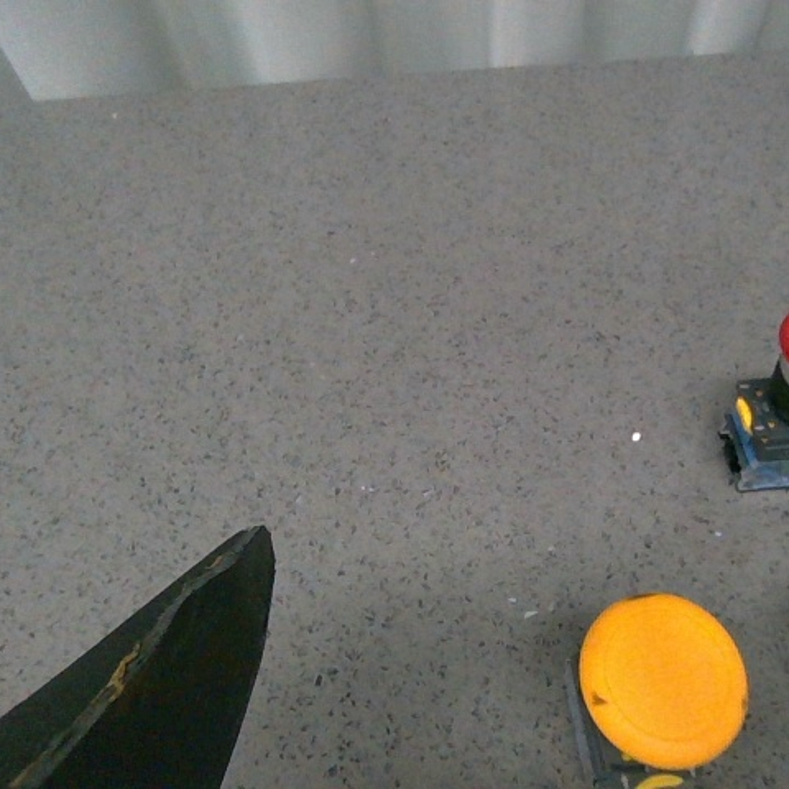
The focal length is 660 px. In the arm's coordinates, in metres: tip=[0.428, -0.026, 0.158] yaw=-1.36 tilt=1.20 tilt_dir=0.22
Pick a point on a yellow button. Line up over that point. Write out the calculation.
Yellow button: pixel (661, 666)
Where the gripper would land: (507, 736)
Error right in the image ≈ 0.033 m
Error up in the image ≈ -0.001 m
Image right, in the arm's axes = (cos(yaw), sin(yaw)) = (cos(-1.36), sin(-1.36)) = (0.209, -0.978)
Image up, in the arm's axes = (-sin(yaw), cos(yaw)) = (0.978, 0.209)
Move = error right × image right + error up × image up = 0.033 × (0.209, -0.978) + (-0.001) × (0.978, 0.209) = (0.006, -0.032) m
New position = tip + move = (0.428, -0.026) + (0.006, -0.032) = (0.434, -0.058) m
Distance to move = √(0.006² + (-0.032)²) = 0.033 m
Already lined up (within 0.02 m)? 0.033 ≥ 0.02, so no
